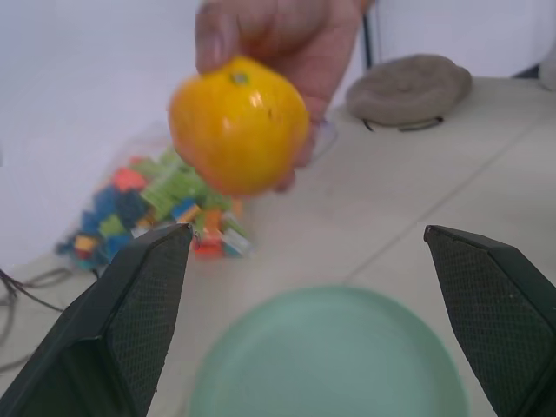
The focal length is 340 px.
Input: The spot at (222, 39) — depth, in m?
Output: 0.154 m.
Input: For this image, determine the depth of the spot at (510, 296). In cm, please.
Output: 6.7 cm.
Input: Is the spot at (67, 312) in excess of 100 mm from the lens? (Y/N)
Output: N.
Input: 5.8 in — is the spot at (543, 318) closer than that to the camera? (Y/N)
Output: Y.
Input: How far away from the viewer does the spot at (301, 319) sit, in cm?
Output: 30.6 cm.
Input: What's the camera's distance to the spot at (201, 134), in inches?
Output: 5.6 in.
